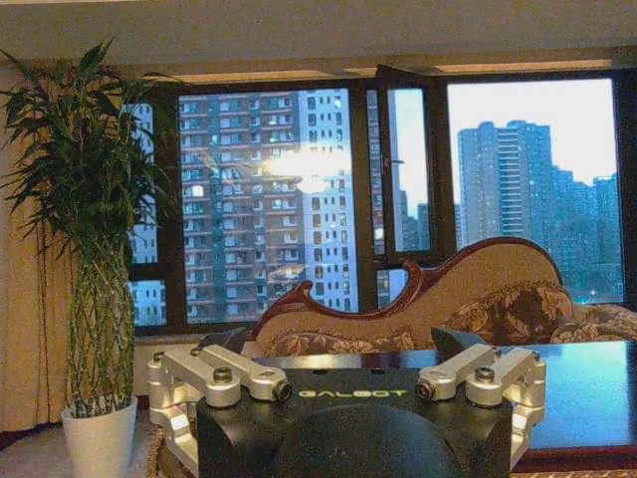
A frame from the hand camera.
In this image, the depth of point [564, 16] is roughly 195cm.
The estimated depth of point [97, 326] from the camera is 166cm.
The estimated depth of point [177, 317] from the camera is 249cm.
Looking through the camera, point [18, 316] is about 196cm away.
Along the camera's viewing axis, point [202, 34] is 185cm out.
